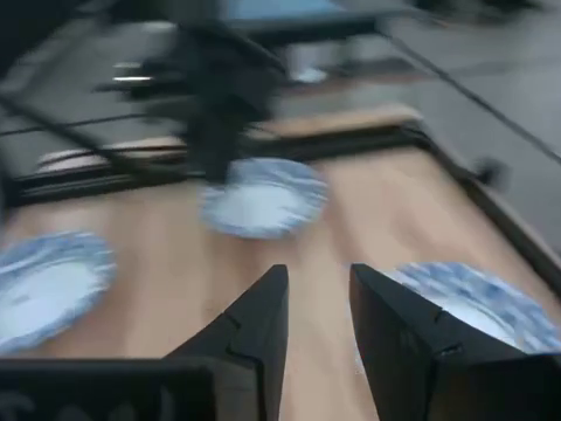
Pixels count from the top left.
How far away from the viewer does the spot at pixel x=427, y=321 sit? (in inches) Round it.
3 inches
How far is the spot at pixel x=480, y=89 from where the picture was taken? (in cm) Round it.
289 centimeters
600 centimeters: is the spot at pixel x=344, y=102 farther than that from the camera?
no
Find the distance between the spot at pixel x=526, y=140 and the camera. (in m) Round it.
2.30 meters
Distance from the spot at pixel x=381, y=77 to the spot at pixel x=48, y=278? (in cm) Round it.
318 centimeters
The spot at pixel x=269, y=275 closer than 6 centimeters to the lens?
no
